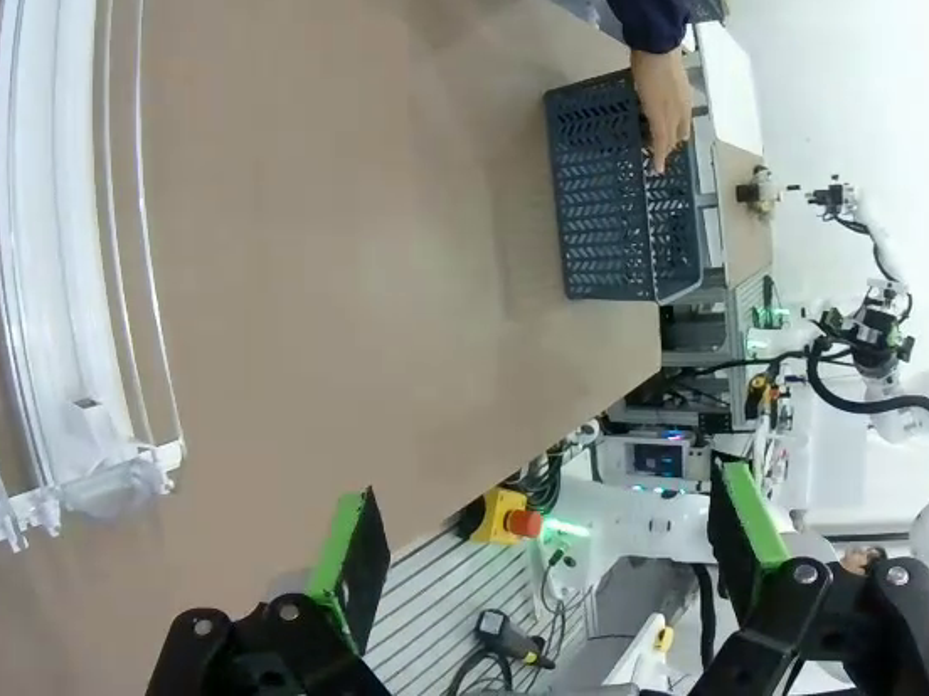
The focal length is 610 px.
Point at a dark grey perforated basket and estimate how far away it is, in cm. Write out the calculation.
Pixel: (630, 224)
Endpoints: (613, 74), (639, 299)
Size in the image = √((639 - 613)² + (299 - 74)²) = 226 px
Actual size ≈ 28.3 cm
Depth = focal length · actual size / size in the image = 610 · 28.3 / 226 = 76.4 cm
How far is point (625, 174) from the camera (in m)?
0.73
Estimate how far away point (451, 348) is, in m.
0.59
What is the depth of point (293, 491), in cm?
41.9
